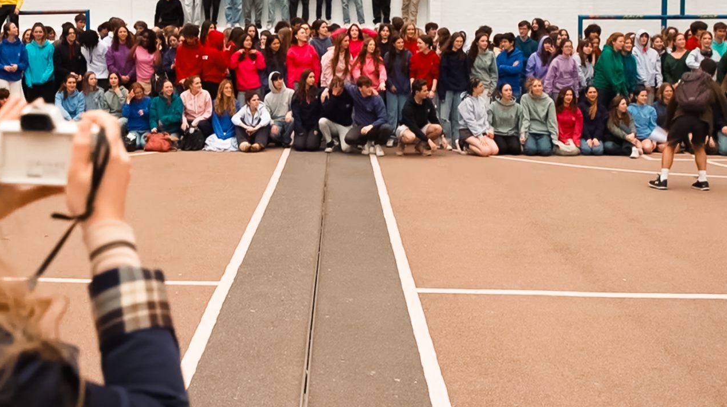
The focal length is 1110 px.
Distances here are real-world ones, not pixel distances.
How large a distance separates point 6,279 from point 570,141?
56.6ft

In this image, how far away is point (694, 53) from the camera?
19100mm

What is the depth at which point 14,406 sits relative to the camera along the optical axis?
1.45 meters

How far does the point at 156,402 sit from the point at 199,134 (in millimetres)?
16615

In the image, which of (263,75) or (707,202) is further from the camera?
(263,75)

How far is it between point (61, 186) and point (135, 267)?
0.60 feet

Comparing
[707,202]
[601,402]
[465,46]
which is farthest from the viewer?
[465,46]

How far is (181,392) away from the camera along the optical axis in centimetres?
164

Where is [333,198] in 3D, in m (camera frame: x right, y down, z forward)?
(-0.36, -0.06, 12.86)

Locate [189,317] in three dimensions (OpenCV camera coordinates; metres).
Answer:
(-1.17, 0.76, 7.42)

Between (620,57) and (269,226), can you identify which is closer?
(269,226)

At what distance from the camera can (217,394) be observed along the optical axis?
234 inches

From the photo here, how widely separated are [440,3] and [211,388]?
21.8 m

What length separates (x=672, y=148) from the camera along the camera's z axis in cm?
1384

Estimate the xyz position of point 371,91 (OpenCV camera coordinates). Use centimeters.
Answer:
(12, -176, 1742)

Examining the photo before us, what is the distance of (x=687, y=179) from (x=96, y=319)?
1450 centimetres

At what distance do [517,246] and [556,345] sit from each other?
320 centimetres

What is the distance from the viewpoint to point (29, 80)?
1872 cm

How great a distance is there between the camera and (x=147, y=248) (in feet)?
31.6

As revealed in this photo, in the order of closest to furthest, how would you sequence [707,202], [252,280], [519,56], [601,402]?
[601,402]
[252,280]
[707,202]
[519,56]

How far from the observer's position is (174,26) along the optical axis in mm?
21298

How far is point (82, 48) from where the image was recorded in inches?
802
